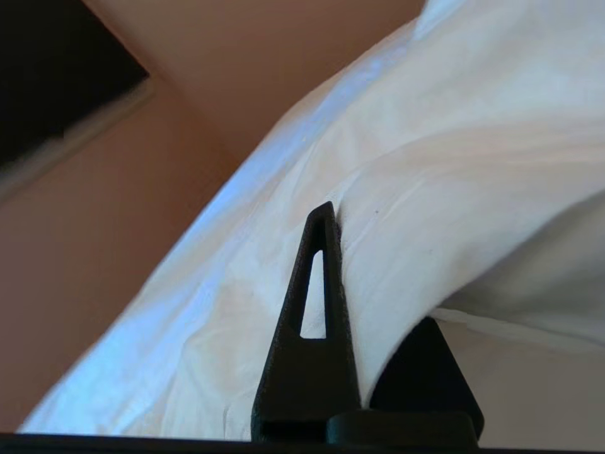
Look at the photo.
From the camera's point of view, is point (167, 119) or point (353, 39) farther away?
Point (167, 119)

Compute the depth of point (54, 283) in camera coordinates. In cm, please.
161 centimetres

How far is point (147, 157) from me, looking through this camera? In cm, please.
214 centimetres

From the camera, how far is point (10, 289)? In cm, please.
149 centimetres

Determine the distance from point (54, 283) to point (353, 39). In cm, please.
166 centimetres

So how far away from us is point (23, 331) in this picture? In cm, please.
148 centimetres

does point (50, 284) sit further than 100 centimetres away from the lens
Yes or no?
Yes

